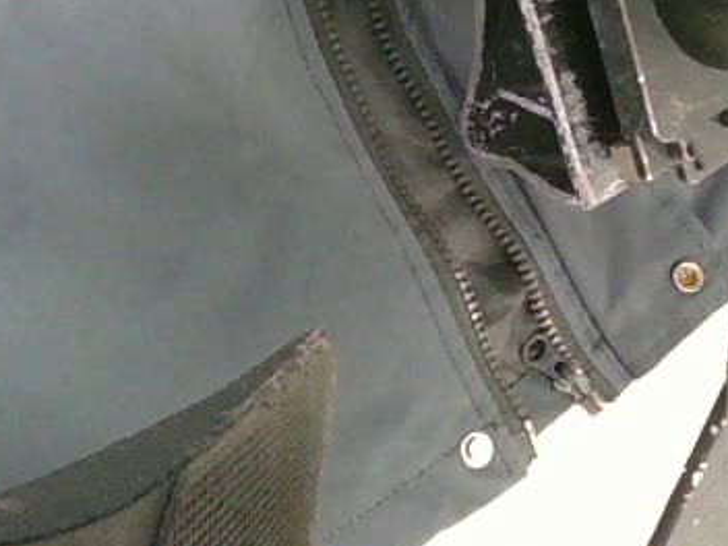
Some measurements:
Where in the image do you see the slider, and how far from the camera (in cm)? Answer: (549, 354), 28.7 cm
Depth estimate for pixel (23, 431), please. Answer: approximately 23.2 cm
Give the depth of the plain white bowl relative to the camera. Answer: No plain white bowl in view, so I can't say.
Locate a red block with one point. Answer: I can't see the red block here.
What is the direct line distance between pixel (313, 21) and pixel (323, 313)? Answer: approximately 8.5 cm
